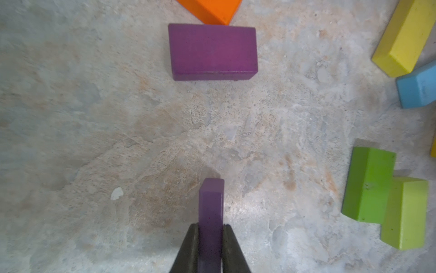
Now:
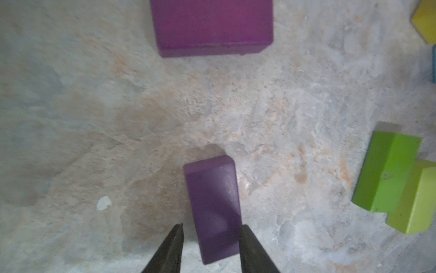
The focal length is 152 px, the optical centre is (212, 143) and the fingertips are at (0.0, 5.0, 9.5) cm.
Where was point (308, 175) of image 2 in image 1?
[296, 183]
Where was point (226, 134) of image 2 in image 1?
[222, 141]
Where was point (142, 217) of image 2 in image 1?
[148, 209]
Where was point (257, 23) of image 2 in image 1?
[246, 58]
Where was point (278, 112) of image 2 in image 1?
[266, 125]
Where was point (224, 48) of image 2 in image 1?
[221, 75]
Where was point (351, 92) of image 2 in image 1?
[328, 112]
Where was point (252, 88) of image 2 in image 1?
[244, 106]
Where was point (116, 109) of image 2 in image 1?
[136, 117]
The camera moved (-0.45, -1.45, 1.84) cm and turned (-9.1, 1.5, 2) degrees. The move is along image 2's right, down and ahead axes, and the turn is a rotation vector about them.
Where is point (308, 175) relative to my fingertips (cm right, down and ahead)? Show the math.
Same point in image 1: (296, 183)
Lens distortion: small
Corrected for the turn = (296, 183) rotated by (9.1, -1.5, -2) degrees = (290, 155)
Disparity in y = 155 - 175 = -20 px
Pixels from centre = 155 - 143 = 12 px
Depth = (focal length * move down - pixels from centre * move ahead) / disparity = (152 * (-1.45) - 12 * 1.84) / (-20) = (-220.4 - 22.08) / (-20) = -242.48 / (-20) = 12.1 cm
Right of the camera: about 7.7 cm
Down from the camera: about 2.4 cm
Offset = (right, down, depth) - fingertips = (7.7, 2.4, 12.1) - (0.0, 5.0, 9.5) = (7.7, -2.6, 2.6) cm
Would closing now pinch that exact spot? no
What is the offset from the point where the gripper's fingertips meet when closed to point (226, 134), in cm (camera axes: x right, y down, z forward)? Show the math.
Same point in image 1: (222, 141)
Lens distortion: small
Corrected for the turn = (222, 141) rotated by (9.1, -1.5, -2) degrees = (218, 116)
Disparity in y = 116 - 134 = -18 px
Pixels from centre = 116 - 143 = -27 px
Depth = (focal length * move down - pixels from centre * move ahead) / disparity = (152 * (-1.45) - (-27) * 1.84) / (-18) = (-220.4 - (-49.68)) / (-18) = -170.72 / (-18) = 9.5 cm
Right of the camera = (x - centre x) * depth / focal length = (226 - 212) * 9.5 / 152 = 0.9 cm
Down from the camera = (y - centre y) * depth / focal length = (134 - 143) * 9.5 / 152 = -0.6 cm
Offset = (right, down, depth) - fingertips = (0.9, -0.6, 9.5) - (0.0, 5.0, 9.5) = (0.9, -5.6, 0.0) cm
Would closing now pinch that exact spot? no
